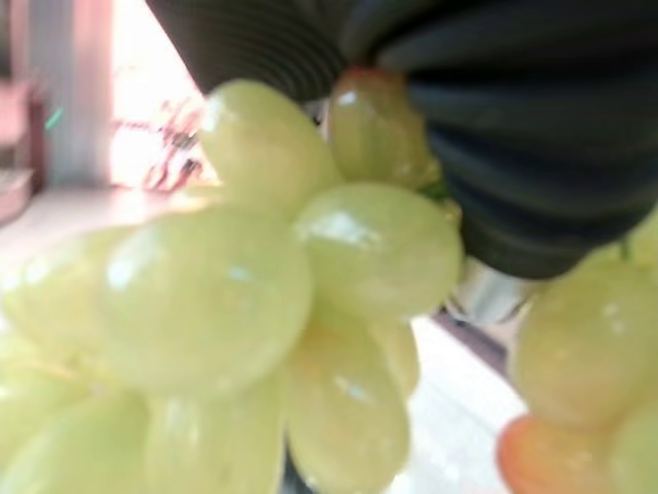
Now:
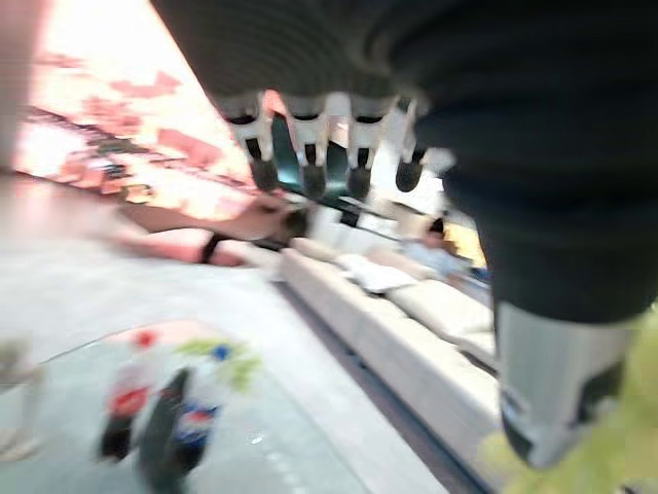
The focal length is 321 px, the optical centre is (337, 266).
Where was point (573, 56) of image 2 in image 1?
on the gripper
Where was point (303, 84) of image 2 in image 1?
on the gripper
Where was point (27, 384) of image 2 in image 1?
hidden
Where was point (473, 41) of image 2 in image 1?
on the gripper
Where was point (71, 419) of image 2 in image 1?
hidden
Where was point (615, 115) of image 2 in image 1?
on the gripper
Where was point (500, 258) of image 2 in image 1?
on the gripper
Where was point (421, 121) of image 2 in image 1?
on the gripper
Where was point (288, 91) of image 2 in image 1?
on the gripper
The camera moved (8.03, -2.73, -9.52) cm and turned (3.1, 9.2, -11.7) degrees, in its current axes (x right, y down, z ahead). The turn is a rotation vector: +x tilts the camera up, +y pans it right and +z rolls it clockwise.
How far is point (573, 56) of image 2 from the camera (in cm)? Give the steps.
In image 1: it moves with the camera, so can't triangulate
Depth ≈ 3.7 cm
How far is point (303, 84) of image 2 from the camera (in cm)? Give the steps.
In image 1: it moves with the camera, so can't triangulate
Depth ≈ 7.9 cm
